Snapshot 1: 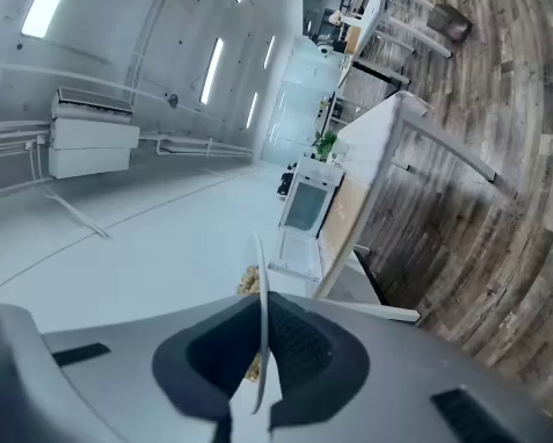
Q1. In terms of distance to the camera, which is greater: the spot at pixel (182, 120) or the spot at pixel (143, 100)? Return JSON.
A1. {"estimate": "spot at pixel (182, 120)"}

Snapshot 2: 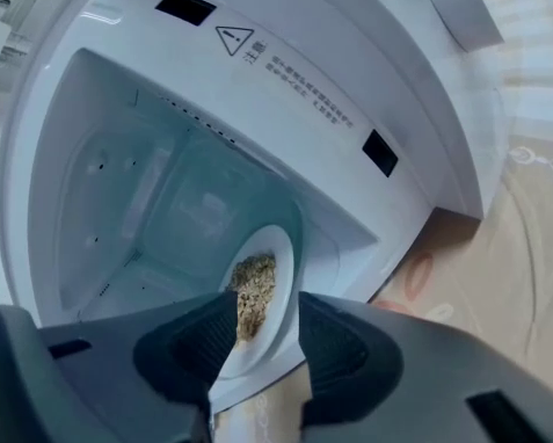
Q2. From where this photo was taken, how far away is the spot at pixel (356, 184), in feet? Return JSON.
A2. {"estimate_ft": 0.2}

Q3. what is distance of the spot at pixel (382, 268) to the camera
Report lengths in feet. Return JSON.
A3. {"estimate_ft": 0.3}

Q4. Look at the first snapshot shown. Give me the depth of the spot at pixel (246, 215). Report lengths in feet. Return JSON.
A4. {"estimate_ft": 6.2}

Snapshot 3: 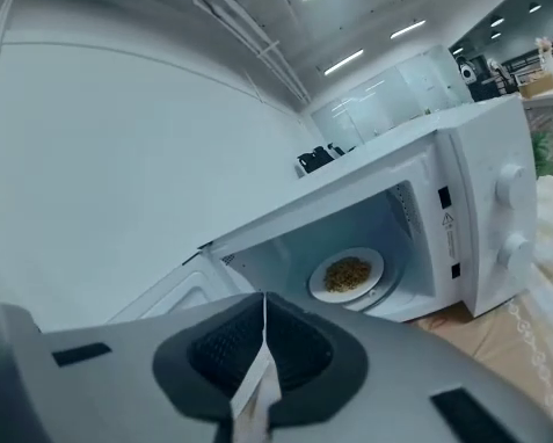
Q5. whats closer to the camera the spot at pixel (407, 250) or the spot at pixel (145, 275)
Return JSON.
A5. {"estimate": "spot at pixel (407, 250)"}

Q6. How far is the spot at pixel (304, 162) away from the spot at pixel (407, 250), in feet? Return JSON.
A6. {"estimate_ft": 6.4}

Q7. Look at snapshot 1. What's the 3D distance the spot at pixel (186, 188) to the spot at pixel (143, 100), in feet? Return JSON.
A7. {"estimate_ft": 5.6}

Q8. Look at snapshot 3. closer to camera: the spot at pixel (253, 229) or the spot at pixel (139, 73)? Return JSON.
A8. {"estimate": "spot at pixel (253, 229)"}

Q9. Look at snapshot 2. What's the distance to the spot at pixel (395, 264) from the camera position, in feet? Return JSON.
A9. {"estimate_ft": 0.3}

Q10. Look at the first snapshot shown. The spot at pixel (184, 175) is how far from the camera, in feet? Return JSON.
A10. {"estimate_ft": 8.5}

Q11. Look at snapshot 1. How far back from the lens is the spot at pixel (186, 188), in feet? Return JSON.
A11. {"estimate_ft": 6.8}

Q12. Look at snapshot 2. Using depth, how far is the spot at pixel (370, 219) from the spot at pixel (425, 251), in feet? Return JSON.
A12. {"estimate_ft": 0.2}

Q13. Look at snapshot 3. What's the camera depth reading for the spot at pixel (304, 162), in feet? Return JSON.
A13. {"estimate_ft": 6.7}

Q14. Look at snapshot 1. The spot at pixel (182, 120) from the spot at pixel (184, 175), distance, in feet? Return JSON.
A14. {"estimate_ft": 5.3}

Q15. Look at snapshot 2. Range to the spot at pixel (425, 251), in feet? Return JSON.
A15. {"estimate_ft": 0.3}

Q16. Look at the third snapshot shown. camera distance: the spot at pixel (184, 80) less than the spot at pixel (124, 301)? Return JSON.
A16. {"estimate": false}

